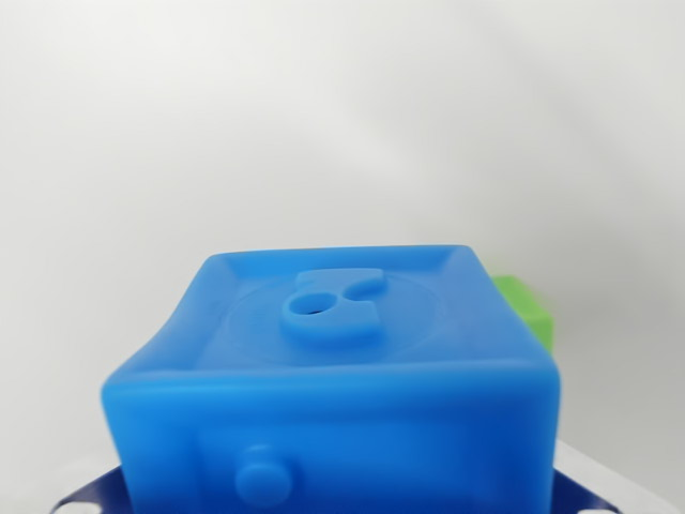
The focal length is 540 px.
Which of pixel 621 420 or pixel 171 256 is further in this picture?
pixel 621 420

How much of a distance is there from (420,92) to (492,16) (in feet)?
0.14

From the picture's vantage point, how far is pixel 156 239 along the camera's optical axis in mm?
266

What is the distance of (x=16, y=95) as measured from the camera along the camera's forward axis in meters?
0.25

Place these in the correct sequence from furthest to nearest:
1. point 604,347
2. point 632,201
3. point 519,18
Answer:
point 604,347, point 632,201, point 519,18

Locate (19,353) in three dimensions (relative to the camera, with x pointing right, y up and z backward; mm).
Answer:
(-171, -49, -282)

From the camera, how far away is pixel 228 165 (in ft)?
0.84

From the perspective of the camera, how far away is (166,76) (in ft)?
0.80

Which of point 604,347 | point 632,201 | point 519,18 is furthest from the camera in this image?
point 604,347

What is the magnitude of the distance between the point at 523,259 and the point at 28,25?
25.2 centimetres

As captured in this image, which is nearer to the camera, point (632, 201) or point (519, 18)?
point (519, 18)

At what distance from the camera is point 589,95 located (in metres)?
0.25

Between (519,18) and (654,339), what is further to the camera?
(654,339)

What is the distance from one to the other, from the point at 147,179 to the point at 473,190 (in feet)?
0.51

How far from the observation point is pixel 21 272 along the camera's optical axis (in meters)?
0.27

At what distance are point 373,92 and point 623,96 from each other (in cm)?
11.5

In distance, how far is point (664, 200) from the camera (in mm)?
265

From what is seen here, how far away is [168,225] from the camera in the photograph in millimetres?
264

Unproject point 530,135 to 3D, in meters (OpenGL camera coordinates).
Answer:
(0.084, 0.058, -0.255)

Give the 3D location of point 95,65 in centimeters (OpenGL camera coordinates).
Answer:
(-11.4, 8.6, -24.3)

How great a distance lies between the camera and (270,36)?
0.24m

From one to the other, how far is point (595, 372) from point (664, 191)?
9.9 centimetres

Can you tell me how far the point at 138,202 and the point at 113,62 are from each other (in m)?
0.06
